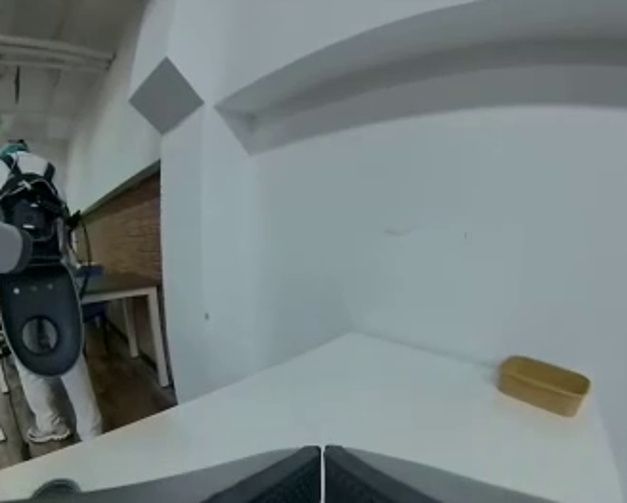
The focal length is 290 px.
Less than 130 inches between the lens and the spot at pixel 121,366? Yes
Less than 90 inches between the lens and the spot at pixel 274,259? Yes
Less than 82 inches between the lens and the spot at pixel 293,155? Yes
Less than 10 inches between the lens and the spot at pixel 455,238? No
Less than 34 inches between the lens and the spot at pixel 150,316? No
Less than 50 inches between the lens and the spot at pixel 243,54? Yes
